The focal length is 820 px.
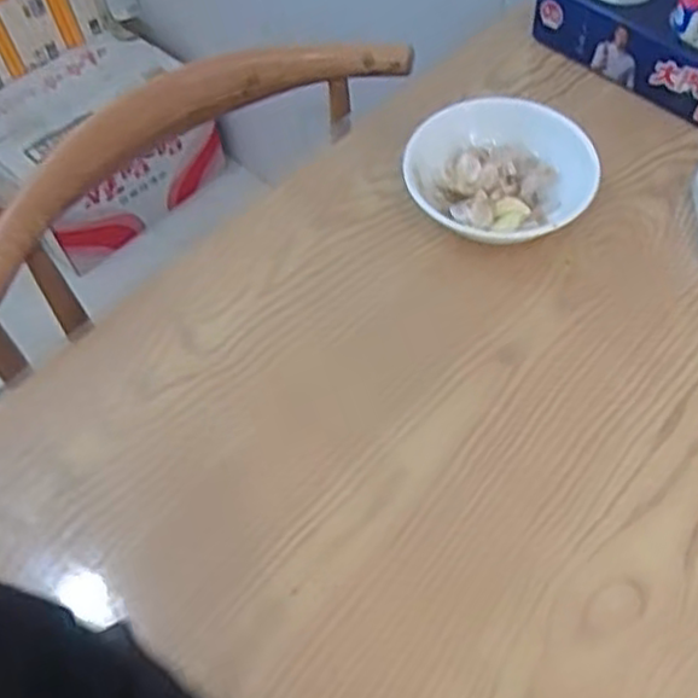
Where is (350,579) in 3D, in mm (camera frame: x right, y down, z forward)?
(2, 142, 510)

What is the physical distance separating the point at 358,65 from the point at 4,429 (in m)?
0.482

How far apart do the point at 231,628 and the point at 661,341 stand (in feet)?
1.144

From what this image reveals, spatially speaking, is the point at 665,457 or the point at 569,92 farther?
the point at 569,92

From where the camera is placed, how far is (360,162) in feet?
2.307

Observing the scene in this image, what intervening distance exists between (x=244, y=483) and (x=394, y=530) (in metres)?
0.104

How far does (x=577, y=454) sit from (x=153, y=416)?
0.956ft

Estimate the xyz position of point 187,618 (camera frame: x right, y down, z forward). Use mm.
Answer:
(-95, 161, 503)

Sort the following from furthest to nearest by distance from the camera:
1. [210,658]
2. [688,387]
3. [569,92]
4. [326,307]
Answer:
[569,92], [326,307], [688,387], [210,658]

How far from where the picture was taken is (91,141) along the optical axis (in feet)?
2.512

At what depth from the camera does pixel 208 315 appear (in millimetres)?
621

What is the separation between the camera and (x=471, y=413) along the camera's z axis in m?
0.562

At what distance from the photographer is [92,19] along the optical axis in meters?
1.512

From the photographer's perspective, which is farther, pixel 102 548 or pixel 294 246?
pixel 294 246

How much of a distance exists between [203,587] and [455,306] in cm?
26.4

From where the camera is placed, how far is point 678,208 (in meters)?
0.642

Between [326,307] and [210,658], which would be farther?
[326,307]

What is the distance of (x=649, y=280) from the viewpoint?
1.988 feet

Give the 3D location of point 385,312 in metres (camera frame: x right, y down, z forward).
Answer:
(0.028, -0.028, 0.619)

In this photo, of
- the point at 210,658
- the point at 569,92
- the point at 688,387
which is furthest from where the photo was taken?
the point at 569,92

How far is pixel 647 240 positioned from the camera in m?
0.626

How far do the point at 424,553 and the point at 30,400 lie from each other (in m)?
0.301

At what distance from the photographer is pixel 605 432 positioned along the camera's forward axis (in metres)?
0.544
